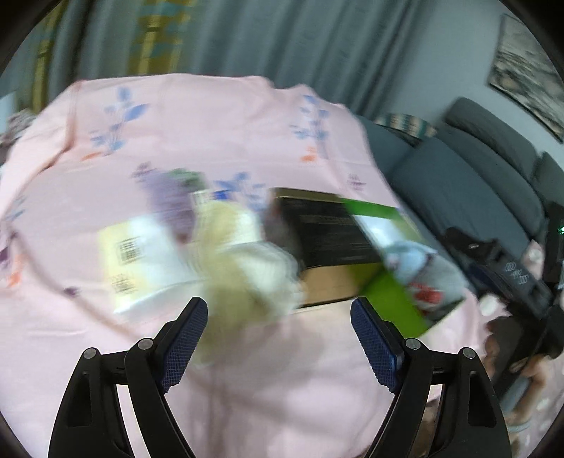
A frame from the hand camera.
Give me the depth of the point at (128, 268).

Maybe 18.0 centimetres.

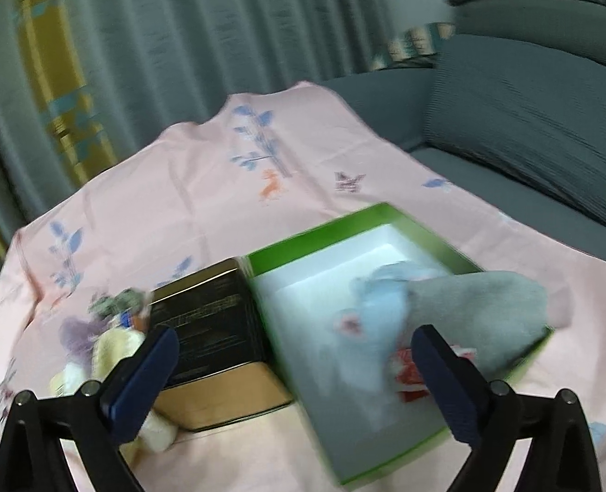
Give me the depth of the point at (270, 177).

Maybe 58.4 centimetres.

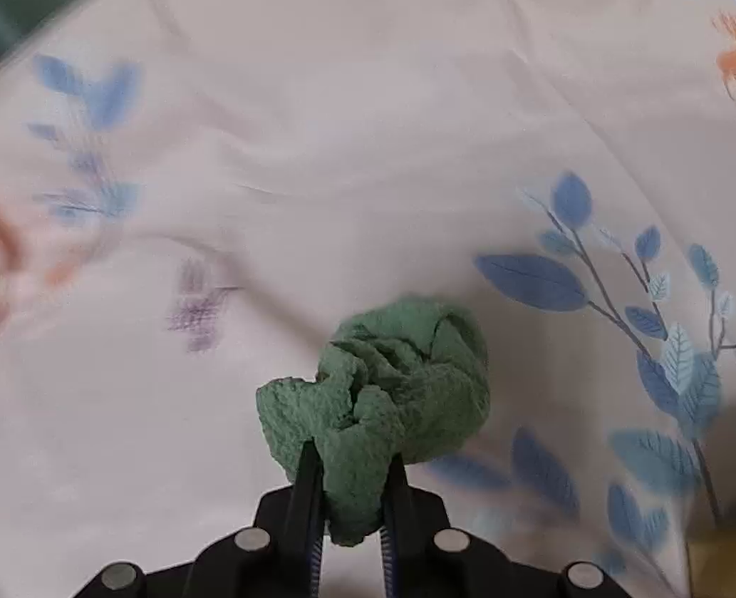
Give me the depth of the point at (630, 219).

Maybe 21.0 centimetres.

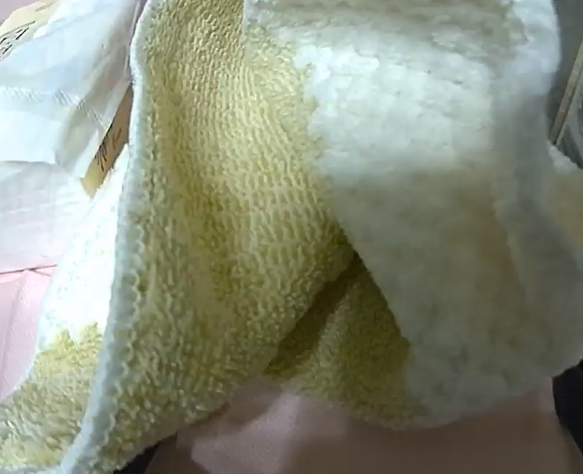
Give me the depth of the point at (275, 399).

Maybe 9.8 centimetres.

